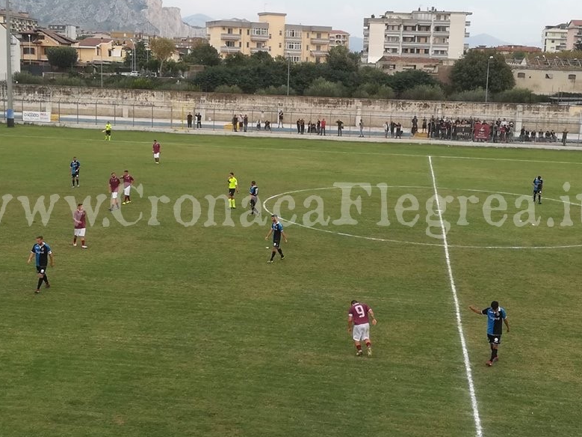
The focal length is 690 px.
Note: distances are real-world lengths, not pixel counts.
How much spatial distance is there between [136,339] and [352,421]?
18.1ft

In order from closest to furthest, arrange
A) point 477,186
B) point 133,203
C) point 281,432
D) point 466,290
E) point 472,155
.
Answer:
point 281,432 → point 466,290 → point 133,203 → point 477,186 → point 472,155

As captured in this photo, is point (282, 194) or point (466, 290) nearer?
point (466, 290)

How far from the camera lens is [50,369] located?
13.4 metres

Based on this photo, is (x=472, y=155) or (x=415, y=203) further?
(x=472, y=155)

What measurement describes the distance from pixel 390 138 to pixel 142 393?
177 ft

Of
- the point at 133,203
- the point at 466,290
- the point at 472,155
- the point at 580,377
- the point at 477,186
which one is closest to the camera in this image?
the point at 580,377

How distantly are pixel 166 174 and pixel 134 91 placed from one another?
4117cm

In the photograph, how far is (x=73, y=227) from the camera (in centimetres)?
2512

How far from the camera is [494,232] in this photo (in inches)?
1061

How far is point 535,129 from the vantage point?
7326cm

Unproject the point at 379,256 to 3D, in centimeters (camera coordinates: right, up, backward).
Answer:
(293, -124, -2278)

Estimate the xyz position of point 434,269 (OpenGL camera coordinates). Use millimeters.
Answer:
(4443, -1584, -21445)

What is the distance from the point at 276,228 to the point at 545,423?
1104 cm

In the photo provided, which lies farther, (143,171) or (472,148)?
(472,148)

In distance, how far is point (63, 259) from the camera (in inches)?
835

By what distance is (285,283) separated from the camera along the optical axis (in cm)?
1952

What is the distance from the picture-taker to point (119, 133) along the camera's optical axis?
61687 millimetres

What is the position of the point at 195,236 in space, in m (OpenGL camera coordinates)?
(-3.43, -0.66, -24.75)

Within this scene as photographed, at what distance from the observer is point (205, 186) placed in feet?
115

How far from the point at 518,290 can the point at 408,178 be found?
844 inches

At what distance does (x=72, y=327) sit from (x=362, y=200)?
19.4m

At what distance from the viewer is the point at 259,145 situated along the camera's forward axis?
56.0m
